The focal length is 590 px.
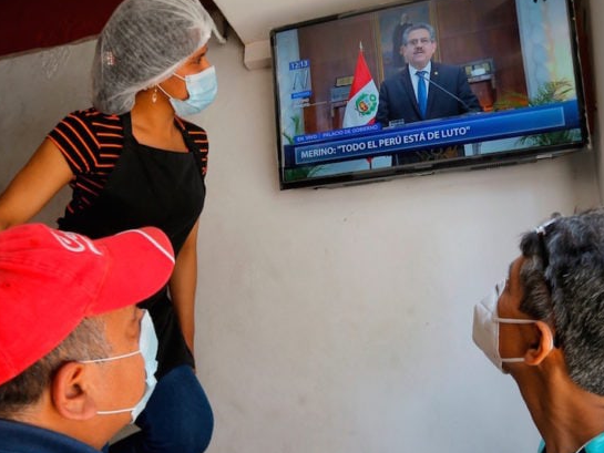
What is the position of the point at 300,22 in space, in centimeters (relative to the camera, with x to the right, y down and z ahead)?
(0, -70, 201)

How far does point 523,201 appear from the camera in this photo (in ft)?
5.95

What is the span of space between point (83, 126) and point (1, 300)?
2.71 feet

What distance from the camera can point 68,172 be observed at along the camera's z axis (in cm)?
146

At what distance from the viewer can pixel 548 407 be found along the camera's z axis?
1.06 meters

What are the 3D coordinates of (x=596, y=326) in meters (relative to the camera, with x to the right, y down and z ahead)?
(0.47, 0.16, 0.95)

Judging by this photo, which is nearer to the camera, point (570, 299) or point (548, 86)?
point (570, 299)

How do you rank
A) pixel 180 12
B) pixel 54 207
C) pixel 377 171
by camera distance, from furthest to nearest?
pixel 54 207 > pixel 377 171 > pixel 180 12

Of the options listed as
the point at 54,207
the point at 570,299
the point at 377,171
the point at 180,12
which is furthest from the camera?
the point at 54,207

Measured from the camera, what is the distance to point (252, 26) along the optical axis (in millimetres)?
2073

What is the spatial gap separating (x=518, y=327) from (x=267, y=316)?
111 cm

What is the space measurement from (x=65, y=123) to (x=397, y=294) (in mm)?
1103

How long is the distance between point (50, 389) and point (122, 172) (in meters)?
0.81

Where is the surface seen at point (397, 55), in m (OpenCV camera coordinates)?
(0.30, -0.54, 1.88)

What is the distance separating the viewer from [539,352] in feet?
3.33

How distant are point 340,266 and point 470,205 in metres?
0.47

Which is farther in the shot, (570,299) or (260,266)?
(260,266)

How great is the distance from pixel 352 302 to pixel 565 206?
0.73 m

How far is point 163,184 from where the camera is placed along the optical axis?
1608mm

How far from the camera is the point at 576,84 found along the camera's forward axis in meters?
1.65

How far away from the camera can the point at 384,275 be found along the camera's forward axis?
76.4 inches

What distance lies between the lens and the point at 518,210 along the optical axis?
182 centimetres

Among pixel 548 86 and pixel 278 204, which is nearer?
pixel 548 86
